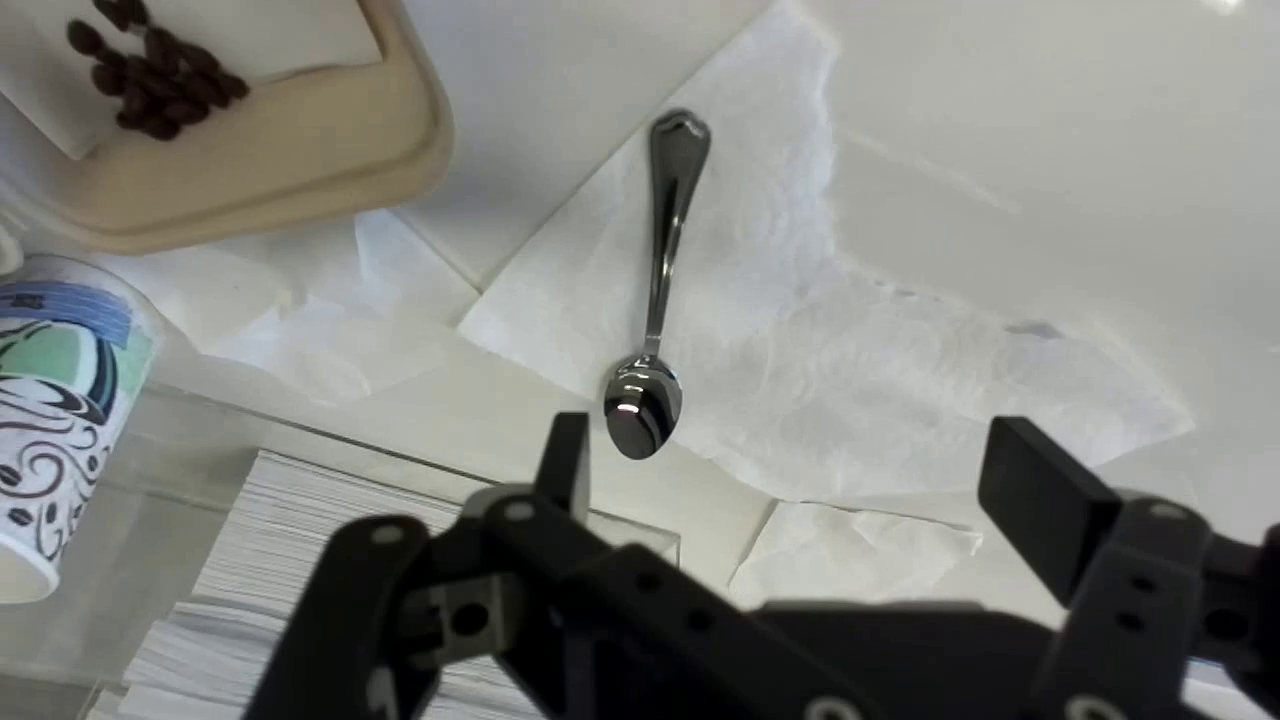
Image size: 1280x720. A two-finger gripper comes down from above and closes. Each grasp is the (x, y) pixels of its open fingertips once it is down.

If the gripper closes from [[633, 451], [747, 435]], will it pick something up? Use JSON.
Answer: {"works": false, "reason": "misses"}

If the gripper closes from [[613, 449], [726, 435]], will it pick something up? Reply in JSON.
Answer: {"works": false, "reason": "misses"}

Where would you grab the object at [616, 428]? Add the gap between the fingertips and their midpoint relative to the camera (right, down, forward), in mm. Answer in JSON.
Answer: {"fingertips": [[582, 390], [704, 401]], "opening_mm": 56, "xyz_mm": [-1, 15, 332]}

